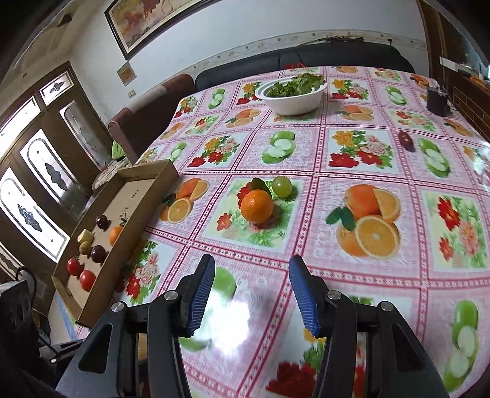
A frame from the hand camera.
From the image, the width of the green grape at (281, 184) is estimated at 2.1 centimeters.
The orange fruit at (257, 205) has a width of 3.1 centimeters.
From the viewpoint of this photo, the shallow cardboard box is 32.9 centimeters away.
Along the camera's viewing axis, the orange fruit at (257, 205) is 17.8 centimeters out.
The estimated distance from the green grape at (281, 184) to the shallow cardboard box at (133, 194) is 29.9 centimeters.
